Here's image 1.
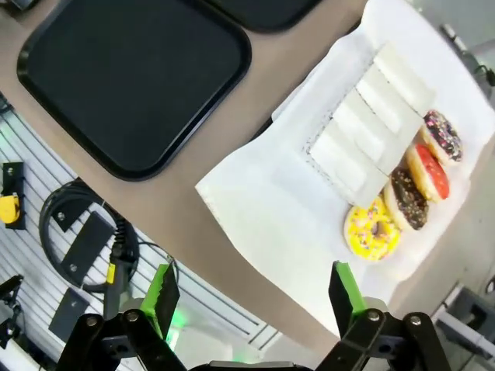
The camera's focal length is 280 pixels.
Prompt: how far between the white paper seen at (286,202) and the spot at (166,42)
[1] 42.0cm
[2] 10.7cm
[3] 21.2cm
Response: [3] 21.2cm

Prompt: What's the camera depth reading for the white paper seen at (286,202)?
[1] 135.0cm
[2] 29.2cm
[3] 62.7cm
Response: [2] 29.2cm

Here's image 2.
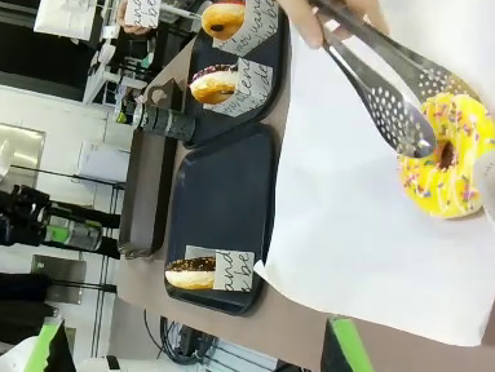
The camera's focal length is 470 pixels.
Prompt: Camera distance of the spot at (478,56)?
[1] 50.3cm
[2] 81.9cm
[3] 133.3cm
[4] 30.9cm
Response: [4] 30.9cm

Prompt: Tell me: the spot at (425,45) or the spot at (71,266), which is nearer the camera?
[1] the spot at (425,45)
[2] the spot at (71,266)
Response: [1] the spot at (425,45)

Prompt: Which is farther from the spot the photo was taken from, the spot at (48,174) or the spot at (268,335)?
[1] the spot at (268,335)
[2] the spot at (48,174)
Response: [2] the spot at (48,174)

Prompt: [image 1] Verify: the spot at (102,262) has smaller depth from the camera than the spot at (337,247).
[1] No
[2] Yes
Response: [1] No

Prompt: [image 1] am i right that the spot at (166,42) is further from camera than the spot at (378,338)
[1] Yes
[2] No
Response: [1] Yes

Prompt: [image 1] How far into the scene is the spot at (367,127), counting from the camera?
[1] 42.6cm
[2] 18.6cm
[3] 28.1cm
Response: [3] 28.1cm

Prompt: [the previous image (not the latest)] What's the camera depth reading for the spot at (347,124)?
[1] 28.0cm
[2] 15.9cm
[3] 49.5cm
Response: [1] 28.0cm

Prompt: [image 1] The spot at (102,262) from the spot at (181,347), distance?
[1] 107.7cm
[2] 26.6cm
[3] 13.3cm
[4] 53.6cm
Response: [2] 26.6cm

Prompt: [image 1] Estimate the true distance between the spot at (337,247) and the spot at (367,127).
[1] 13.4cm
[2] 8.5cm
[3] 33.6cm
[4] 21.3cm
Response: [1] 13.4cm

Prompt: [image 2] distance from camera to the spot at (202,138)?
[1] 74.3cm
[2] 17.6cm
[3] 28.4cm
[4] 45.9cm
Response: [1] 74.3cm

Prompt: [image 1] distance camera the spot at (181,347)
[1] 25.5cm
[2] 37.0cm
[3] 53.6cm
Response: [3] 53.6cm

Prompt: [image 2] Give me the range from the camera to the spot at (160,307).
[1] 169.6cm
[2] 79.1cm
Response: [2] 79.1cm

